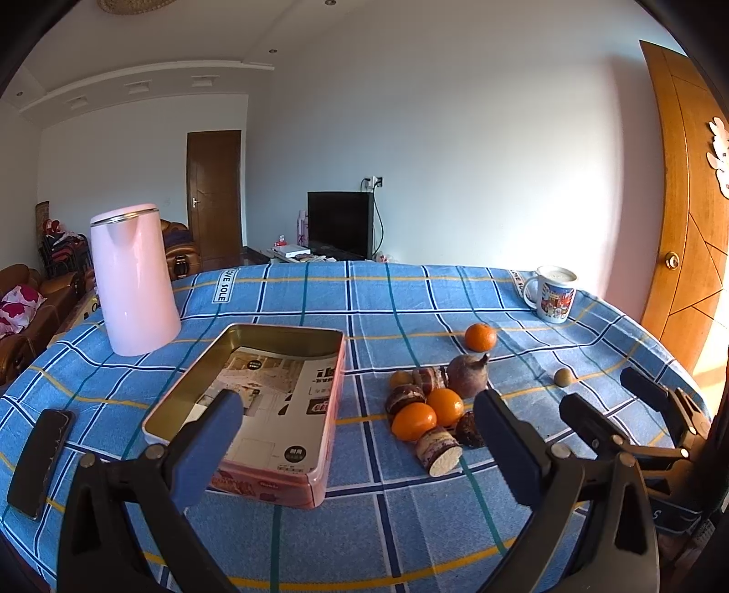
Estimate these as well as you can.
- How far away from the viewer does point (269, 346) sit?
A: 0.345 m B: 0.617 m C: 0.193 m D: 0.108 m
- A
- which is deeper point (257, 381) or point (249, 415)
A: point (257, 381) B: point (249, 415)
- A
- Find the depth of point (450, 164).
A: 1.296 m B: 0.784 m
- A
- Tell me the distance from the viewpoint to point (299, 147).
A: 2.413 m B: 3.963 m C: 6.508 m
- A
